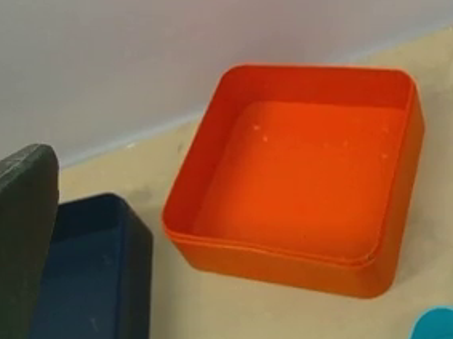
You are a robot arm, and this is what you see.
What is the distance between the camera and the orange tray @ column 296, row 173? 62.5 centimetres
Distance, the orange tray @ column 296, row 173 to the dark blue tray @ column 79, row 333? 22.9 centimetres
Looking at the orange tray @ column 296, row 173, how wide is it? 19.6 centimetres
